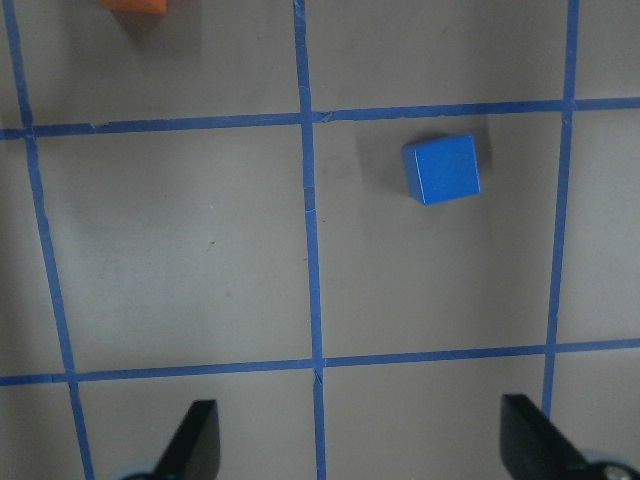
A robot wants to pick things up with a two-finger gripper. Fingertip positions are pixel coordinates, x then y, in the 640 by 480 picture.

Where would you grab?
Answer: [[393, 176], [480, 158]]

